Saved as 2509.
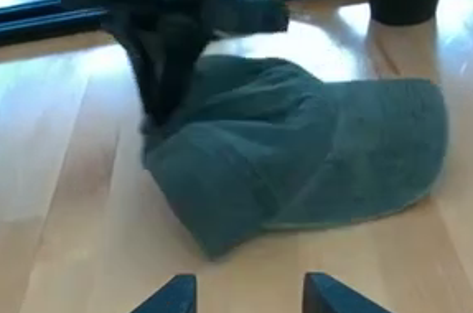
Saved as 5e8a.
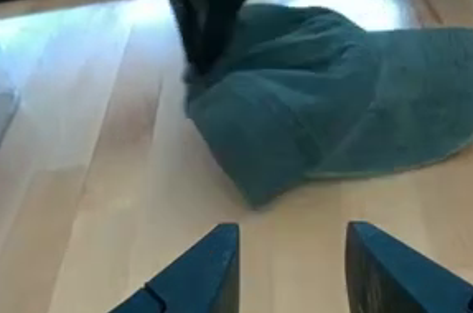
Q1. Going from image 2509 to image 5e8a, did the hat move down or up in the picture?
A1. Up.

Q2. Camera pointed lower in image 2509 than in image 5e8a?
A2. No.

